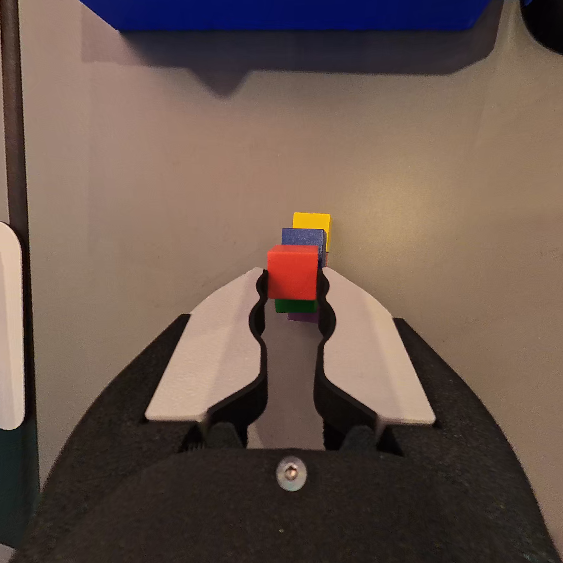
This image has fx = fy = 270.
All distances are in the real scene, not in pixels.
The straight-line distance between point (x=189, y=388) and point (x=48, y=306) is 11.5 inches.
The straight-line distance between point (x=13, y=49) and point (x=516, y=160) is 16.5 inches.
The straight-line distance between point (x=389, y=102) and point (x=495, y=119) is 2.7 inches.
